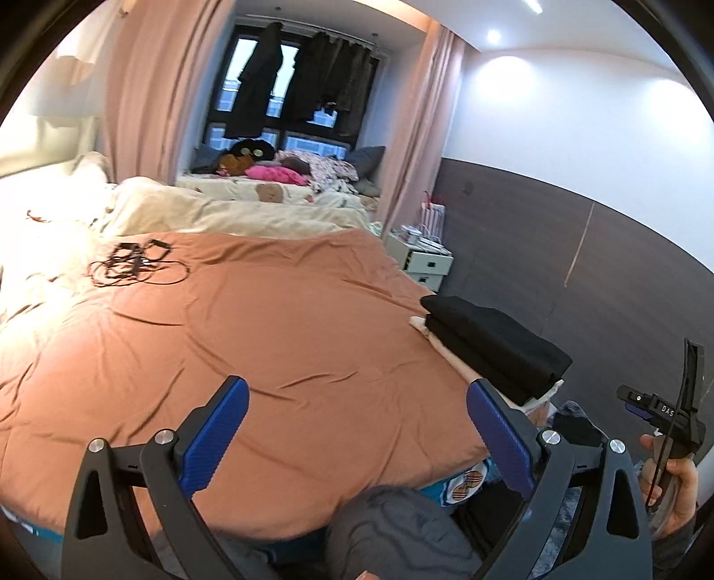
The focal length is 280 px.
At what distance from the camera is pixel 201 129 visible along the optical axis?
1.744 metres

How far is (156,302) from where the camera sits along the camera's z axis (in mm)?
565

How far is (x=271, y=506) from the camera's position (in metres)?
0.258

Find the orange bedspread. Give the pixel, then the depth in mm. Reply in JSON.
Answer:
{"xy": [268, 339], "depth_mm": 567}

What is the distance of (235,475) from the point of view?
281mm

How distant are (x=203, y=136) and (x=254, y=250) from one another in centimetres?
184.5

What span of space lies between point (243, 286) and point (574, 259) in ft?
5.229

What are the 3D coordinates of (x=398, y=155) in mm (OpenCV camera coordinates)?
(300, -1022, 1715)

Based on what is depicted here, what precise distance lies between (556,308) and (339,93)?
6.666ft

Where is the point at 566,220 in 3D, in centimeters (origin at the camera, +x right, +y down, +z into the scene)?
(120.0, -46.9, 118.2)

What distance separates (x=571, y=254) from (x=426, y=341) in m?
1.174

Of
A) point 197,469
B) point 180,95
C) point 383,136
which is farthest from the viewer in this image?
point 383,136

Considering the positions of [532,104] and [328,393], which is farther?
[532,104]

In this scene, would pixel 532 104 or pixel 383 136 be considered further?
pixel 383 136

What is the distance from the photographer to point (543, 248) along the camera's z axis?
4.379 feet

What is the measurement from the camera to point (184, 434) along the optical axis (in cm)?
6.9

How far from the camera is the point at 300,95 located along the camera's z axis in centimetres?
152.3

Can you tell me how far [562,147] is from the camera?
3.634ft
